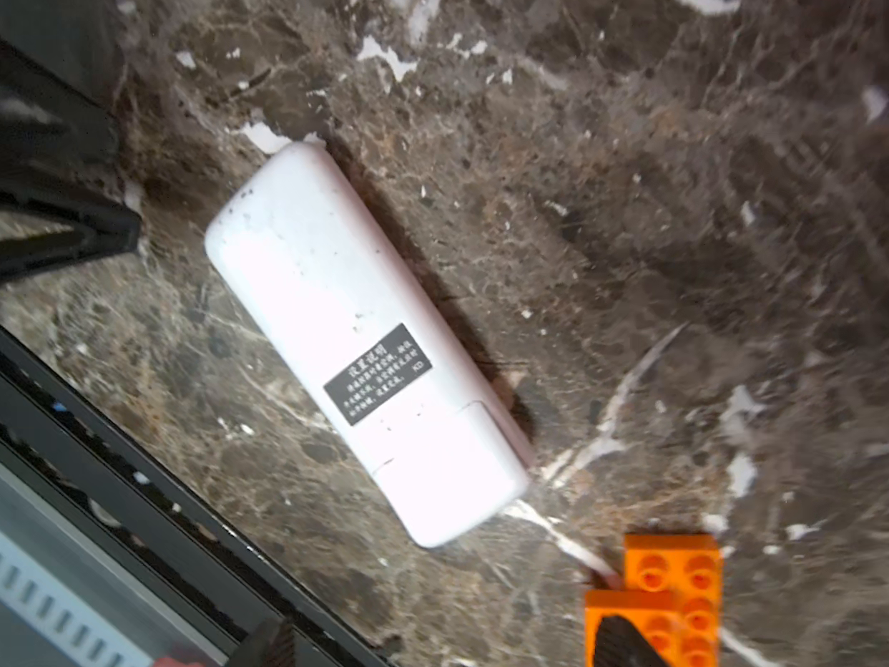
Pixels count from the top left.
(1) Nudging the studded orange toy brick seen at (668, 564) sideways with fingers on its left side in the camera's view: away from the gripper or toward the gripper?
Solution: away from the gripper
(2) If the right half of the photo were blacked out, could you still see the studded orange toy brick seen at (668, 564)?
Solution: no
